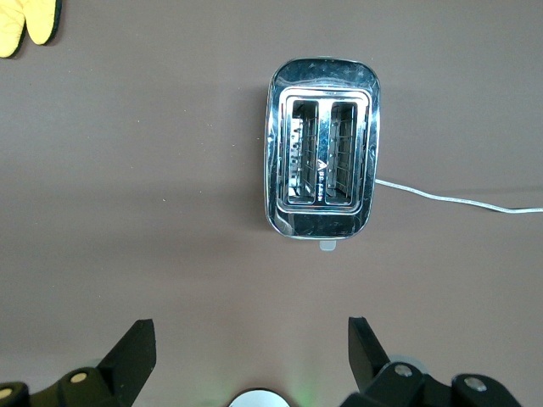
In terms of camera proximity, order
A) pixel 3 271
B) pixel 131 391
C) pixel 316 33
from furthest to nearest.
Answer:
1. pixel 3 271
2. pixel 316 33
3. pixel 131 391

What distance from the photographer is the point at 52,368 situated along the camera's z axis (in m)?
0.702

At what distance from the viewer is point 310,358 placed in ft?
2.315

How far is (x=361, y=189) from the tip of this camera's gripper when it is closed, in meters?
0.337

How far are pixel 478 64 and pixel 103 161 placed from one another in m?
0.729

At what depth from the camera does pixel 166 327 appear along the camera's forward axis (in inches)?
27.09

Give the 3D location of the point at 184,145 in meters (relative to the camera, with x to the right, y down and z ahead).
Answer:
(-0.169, -0.113, 0.622)

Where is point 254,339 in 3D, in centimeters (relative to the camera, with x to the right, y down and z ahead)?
(-4.0, 28.7, 69.6)

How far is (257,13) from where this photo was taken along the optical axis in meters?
0.581

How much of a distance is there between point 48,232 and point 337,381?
2.227 ft

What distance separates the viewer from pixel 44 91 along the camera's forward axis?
602 mm

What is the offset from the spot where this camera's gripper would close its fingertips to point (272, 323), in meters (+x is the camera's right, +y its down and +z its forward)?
(0.009, 0.190, 0.526)

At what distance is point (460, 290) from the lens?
68.1 centimetres

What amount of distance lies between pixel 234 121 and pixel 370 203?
300 mm

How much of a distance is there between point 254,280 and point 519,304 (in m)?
0.562

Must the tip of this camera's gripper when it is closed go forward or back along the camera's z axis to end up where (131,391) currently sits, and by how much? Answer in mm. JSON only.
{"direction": "back", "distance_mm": 38}

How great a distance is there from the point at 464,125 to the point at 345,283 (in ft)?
1.265

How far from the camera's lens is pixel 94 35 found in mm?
585

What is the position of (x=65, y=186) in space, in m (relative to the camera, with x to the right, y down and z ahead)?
(-0.404, -0.036, 0.633)

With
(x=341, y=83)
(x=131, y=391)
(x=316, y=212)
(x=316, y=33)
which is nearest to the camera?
(x=131, y=391)

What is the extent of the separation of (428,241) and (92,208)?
67.5cm

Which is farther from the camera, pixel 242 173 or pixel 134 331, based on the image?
pixel 242 173

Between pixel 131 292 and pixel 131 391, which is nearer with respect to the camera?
pixel 131 391

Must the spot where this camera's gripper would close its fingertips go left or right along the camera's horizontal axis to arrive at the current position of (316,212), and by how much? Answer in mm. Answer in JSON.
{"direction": "right", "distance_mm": 70}

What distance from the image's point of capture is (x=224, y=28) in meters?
0.586

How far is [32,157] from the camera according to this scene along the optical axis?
622mm

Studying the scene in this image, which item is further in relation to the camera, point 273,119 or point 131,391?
point 273,119
